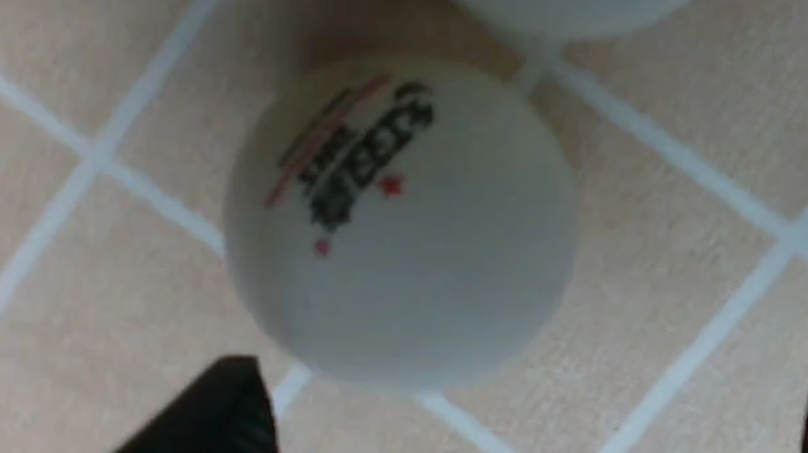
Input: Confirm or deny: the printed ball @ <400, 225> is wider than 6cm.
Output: no
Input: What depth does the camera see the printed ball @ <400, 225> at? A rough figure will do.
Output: The distance between the lens and the printed ball @ <400, 225> is 12cm.
